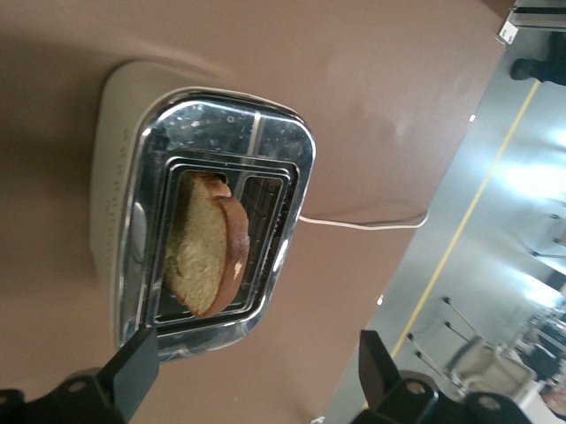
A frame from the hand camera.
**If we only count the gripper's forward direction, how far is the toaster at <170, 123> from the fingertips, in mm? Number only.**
73

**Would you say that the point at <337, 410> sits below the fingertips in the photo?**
yes

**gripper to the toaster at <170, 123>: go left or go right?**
left

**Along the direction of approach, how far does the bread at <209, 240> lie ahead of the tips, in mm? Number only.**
91

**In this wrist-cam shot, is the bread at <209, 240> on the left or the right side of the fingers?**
left

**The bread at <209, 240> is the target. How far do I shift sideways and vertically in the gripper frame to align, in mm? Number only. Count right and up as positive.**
[-44, 30]

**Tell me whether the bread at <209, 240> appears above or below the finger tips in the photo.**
above

